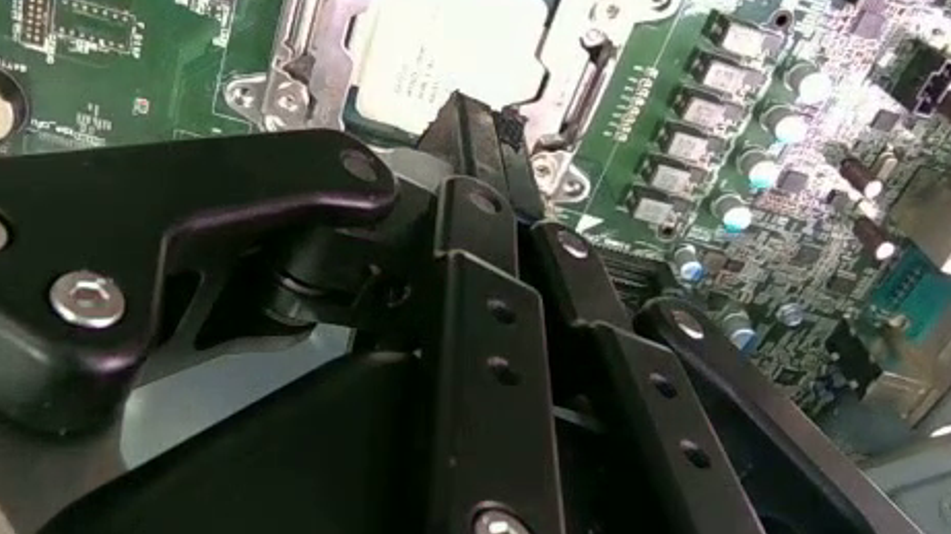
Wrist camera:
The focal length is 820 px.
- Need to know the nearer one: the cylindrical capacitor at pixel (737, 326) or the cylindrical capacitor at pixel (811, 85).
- The cylindrical capacitor at pixel (811, 85).
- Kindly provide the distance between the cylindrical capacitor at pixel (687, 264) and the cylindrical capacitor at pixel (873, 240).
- 2.0 inches.
